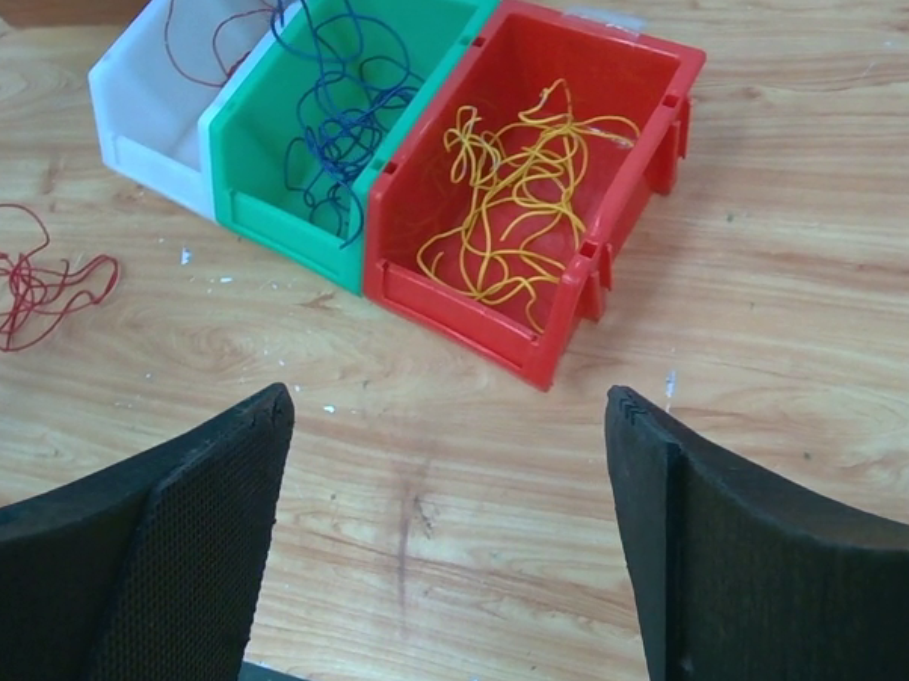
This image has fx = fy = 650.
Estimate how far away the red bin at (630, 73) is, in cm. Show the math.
True size ~ 18.3 cm
Edges: (440, 333), (612, 26)
Size in pixels = sqrt((612 - 440)**2 + (333 - 26)**2) = 352 px
Depth = focal length * true size / size in pixels = 650 * 18.3 / 352 = 33.8 cm
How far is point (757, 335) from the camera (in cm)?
33.7
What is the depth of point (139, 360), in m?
0.425
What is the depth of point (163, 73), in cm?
45.8
